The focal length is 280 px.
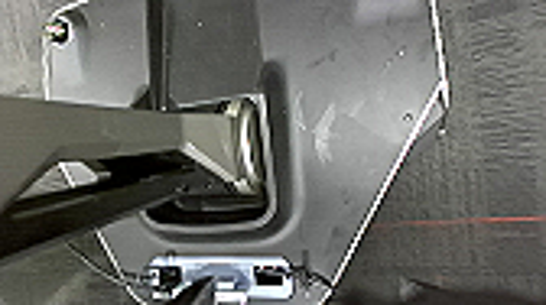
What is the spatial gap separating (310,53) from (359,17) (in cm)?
8.0

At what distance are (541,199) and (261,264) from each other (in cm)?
73.8

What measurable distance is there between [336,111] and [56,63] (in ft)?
1.725

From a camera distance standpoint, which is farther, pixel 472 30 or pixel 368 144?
pixel 472 30

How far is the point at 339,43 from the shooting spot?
395mm

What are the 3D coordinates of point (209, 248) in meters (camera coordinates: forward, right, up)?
(0.442, -0.087, -0.146)

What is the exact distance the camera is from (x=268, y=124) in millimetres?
389

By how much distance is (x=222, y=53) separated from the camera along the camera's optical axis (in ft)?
1.572

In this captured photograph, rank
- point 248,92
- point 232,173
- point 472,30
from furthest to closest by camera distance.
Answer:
point 472,30 → point 248,92 → point 232,173

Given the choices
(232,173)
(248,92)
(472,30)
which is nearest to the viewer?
(232,173)

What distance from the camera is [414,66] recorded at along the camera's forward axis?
1.209 feet

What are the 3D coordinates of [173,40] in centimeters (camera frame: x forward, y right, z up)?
(51.1, -16.5, 20.7)

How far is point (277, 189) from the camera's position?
1.363 feet

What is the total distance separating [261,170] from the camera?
38.3cm

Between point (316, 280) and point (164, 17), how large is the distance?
1.684 feet

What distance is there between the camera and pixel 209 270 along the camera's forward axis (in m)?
0.440

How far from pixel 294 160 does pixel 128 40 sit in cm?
36.0

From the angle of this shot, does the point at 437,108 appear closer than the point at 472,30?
Yes

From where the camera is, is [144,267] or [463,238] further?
[463,238]

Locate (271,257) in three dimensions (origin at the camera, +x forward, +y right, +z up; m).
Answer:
(0.415, 0.009, -0.151)

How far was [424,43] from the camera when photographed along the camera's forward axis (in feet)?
1.200

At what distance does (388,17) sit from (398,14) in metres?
0.012

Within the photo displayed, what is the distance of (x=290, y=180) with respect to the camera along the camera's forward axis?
41.0 cm
